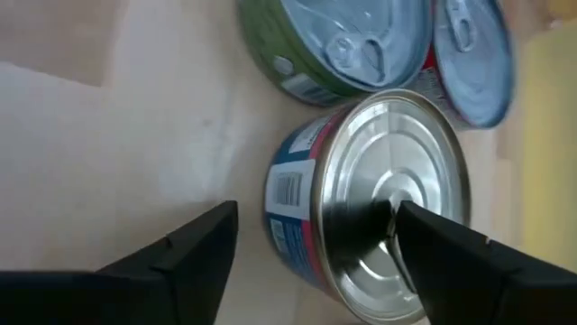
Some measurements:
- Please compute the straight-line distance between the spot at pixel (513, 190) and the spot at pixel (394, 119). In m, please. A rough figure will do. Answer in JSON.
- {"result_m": 0.19}
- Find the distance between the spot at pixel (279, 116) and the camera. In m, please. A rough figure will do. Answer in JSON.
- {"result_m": 0.13}
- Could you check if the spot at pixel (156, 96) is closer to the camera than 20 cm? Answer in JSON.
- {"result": true}
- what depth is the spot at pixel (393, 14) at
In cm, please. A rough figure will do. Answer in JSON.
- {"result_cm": 12}
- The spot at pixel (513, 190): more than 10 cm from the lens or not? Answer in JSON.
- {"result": true}
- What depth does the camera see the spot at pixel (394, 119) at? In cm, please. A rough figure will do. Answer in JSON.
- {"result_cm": 10}
